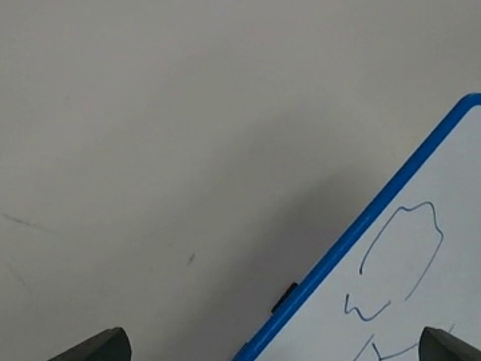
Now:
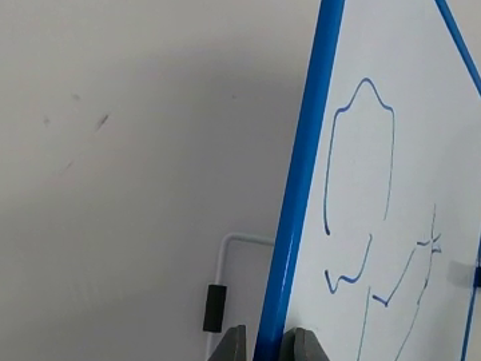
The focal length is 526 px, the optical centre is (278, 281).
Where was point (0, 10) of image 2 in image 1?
[104, 198]
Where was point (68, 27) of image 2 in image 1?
[154, 198]
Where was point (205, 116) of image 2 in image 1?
[266, 238]
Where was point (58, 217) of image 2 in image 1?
[175, 340]
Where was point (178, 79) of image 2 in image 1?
[240, 215]
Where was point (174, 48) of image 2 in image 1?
[232, 193]
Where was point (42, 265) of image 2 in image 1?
out of view
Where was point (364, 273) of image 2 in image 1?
moved
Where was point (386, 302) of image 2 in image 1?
moved
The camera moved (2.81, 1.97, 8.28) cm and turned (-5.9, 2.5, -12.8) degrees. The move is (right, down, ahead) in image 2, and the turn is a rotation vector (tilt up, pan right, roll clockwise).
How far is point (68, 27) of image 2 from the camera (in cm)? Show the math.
Same point in image 1: (154, 198)
Lens distortion: small
Corrected for the turn = (154, 198) rotated by (5.9, -2.5, 12.8) degrees = (155, 111)
Disparity in x = 155 − 68 = 87 px
Pixels from centre = 155 − 278 = -123 px
Depth = (focal length × move right − pixels from centre × move ahead) ÷ disparity = (526 × 2.81 − (-123) × 8.28) ÷ 87 = (1478.06 − (-1018.44)) ÷ 87 = 2496.5 ÷ 87 = 28.7 cm
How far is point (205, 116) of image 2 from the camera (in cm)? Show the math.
Same point in image 1: (266, 238)
Lens distortion: small
Corrected for the turn = (266, 238) rotated by (5.9, -2.5, 12.8) degrees = (259, 179)
Disparity in y = 179 − 116 = 63 px
Pixels from centre = 179 − 281 = -102 px
Depth = (focal length × move down − pixels from centre × move ahead) ÷ disparity = (526 × 1.97 − (-102) × 8.28) ÷ 63 = (1036.22 − (-844.56)) ÷ 63 = 1880.78 ÷ 63 = 29.9 cm
